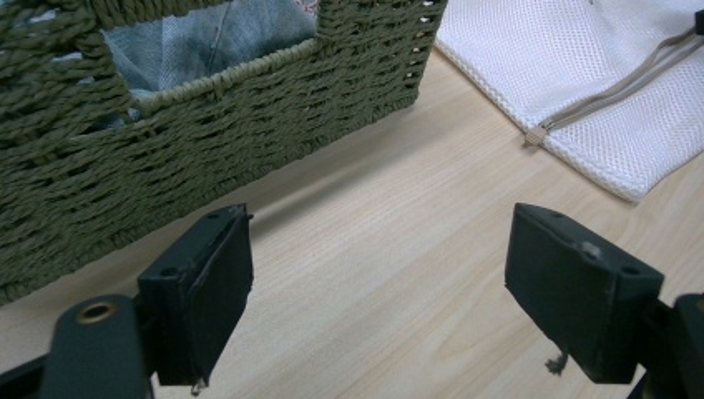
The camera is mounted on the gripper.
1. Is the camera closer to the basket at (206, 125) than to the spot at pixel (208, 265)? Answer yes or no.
no
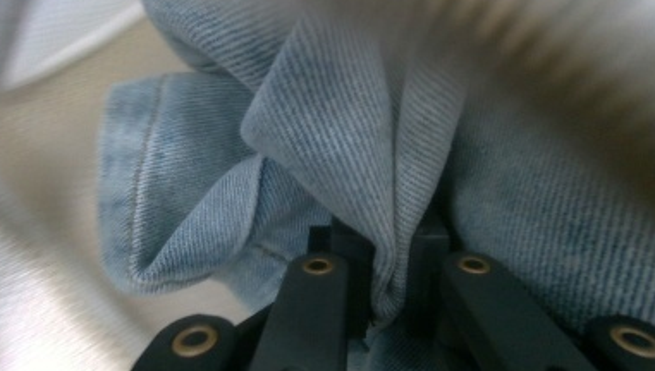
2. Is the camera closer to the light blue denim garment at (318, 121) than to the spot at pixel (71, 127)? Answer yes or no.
yes
